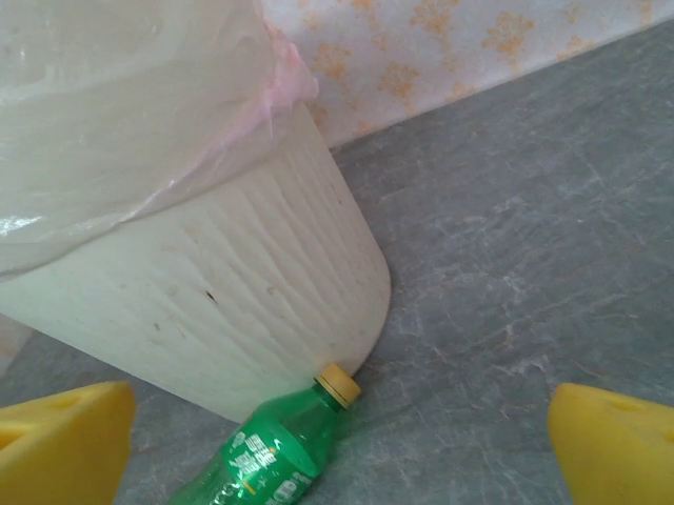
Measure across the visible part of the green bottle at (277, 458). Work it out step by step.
Physical size ~ 5.8 cm
Endpoints: (242, 424), (307, 486)
Size in pixels = sqrt((307 - 242)**2 + (486 - 424)**2) = 90 px
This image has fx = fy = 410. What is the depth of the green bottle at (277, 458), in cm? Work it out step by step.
Depth = focal length * physical size / size in pixels = 410 * 5.8 / 90 = 26.4 cm
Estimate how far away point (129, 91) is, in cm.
15.5
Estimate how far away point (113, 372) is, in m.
0.49
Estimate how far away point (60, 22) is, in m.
0.14
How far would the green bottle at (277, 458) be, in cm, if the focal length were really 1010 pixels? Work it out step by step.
Depth = focal length * physical size / size in pixels = 1010 * 5.8 / 90 = 65.1 cm
